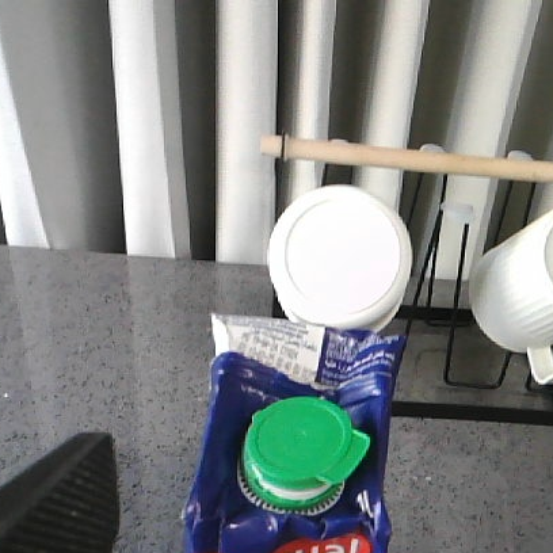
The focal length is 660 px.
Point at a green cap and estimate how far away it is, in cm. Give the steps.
Location: (302, 446)
Opposite edges: (260, 497), (335, 404)
Apparent span = √((335 - 260)² + (497 - 404)²) = 119 px
Actual span ≈ 3.2 cm
Distance = focal length × actual span / apparent span = 660 × 3.2 / 119 = 17.7 cm
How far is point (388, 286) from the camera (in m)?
0.38
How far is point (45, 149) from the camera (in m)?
0.56
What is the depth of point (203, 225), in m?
0.62
